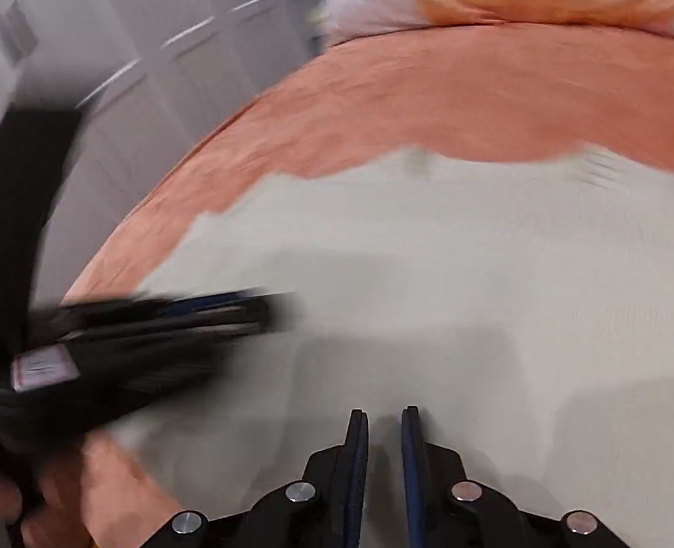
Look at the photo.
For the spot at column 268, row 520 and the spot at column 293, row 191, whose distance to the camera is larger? spot at column 293, row 191
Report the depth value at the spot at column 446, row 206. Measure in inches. 9.0
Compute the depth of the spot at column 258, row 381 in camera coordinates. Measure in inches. 7.7
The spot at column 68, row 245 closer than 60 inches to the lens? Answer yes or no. yes
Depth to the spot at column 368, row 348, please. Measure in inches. 7.0
